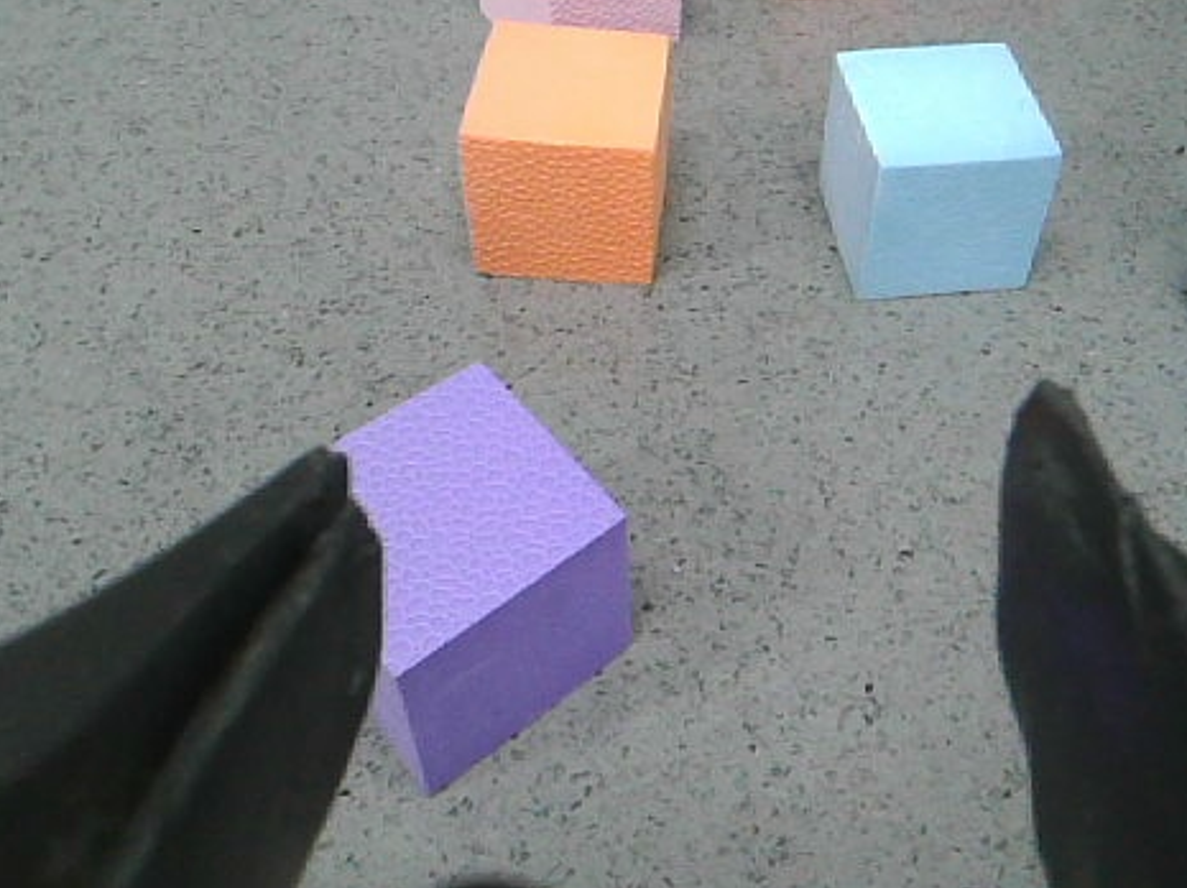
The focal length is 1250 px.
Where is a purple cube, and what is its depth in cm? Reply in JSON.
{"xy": [506, 542], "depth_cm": 27.4}
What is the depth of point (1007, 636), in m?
0.112
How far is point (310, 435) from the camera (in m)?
0.364
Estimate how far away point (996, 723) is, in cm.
31.2
